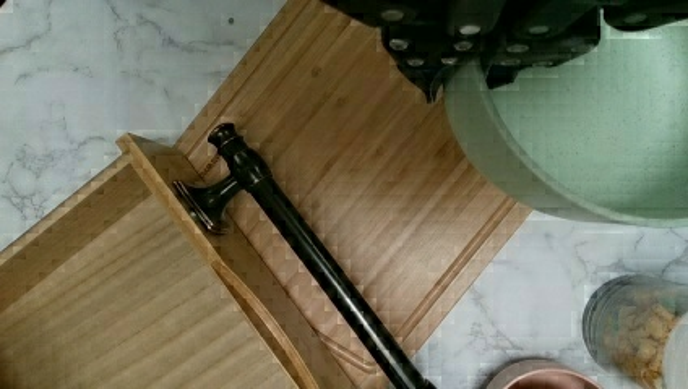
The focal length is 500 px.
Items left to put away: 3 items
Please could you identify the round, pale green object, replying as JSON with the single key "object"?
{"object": "bowl"}
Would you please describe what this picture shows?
A robot gripper is above a marble-patterned surface holding a wooden board, a wooden tray with a black handle, a pale green bowl, a clear jar of golden-brown pieces and part of a pinkish round dish.
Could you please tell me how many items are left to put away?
3 items
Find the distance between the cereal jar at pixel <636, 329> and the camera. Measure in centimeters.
It's about 37.0 cm away.
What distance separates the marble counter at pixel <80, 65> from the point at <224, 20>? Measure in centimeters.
Estimated: 15.6 cm.
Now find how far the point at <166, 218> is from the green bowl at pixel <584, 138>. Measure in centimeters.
It's about 37.3 cm.
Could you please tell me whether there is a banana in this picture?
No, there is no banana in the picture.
